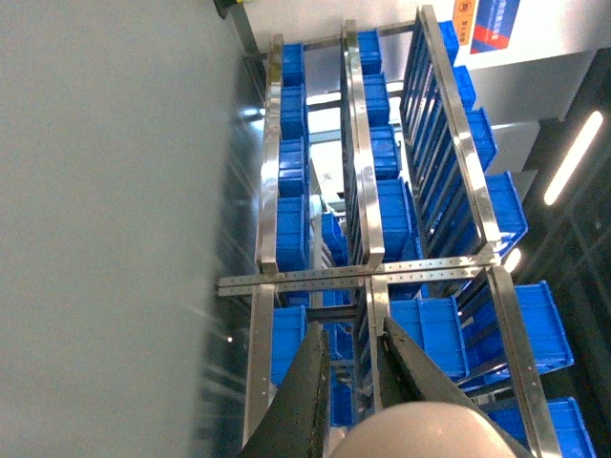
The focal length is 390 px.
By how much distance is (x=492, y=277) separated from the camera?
5.602ft

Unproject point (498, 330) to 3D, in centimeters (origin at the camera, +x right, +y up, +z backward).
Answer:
(81.7, -41.1, -168.7)

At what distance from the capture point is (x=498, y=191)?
6.300ft

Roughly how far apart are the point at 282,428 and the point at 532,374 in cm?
171.6

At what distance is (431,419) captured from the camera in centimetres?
6.5

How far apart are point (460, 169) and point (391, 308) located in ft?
2.703

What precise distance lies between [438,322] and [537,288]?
0.447 m

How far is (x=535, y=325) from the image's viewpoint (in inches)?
62.93

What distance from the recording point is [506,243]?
186.6 centimetres

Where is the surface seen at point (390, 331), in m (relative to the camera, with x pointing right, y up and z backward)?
(0.017, -0.021, -0.088)

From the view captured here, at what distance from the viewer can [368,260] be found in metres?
1.897

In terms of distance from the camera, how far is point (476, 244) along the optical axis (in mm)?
1815

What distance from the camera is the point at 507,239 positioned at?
1.851 metres

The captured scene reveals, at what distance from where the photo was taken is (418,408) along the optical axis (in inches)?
2.75

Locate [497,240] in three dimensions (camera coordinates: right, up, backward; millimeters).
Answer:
(832, -12, -1729)

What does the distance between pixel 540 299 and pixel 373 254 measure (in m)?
0.746
